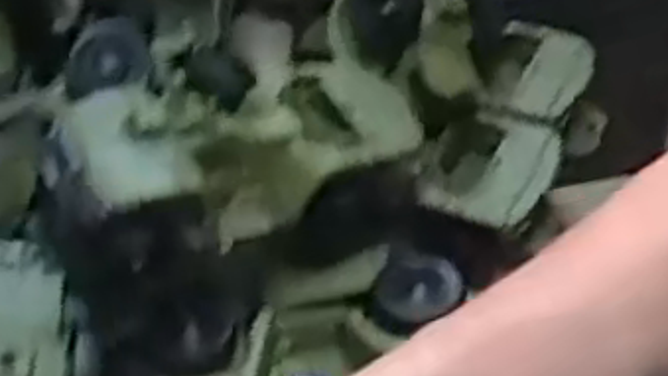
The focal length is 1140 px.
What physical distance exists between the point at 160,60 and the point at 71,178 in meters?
0.13

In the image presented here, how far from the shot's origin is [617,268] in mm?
390

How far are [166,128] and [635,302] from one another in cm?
22.2

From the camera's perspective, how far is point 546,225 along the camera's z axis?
2.055 ft

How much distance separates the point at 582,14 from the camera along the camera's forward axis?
1357 millimetres

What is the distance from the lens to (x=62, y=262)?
1.738 feet

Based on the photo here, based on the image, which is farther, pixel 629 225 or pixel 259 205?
pixel 259 205

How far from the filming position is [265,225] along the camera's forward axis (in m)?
0.56

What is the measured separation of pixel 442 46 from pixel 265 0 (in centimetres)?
21.1

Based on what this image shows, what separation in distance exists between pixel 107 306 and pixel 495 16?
869 millimetres

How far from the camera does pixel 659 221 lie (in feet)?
1.27

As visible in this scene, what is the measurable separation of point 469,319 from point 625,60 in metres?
1.05

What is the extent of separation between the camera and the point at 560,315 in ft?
1.29

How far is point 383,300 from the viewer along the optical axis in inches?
21.97

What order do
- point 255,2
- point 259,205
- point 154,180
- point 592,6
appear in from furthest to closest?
point 592,6
point 255,2
point 259,205
point 154,180

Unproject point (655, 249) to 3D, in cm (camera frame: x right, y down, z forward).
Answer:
(10.7, 2.0, 38.7)

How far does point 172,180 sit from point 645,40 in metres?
1.00

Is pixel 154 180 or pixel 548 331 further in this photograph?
pixel 154 180

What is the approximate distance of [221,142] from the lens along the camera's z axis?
526 mm

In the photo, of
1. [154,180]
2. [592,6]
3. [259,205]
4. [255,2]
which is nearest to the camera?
[154,180]

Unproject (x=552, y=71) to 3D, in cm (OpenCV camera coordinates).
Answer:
(12.7, -6.8, 66.8)

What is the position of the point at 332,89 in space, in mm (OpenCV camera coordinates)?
(-1, -50, 573)

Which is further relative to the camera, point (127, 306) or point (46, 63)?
point (46, 63)
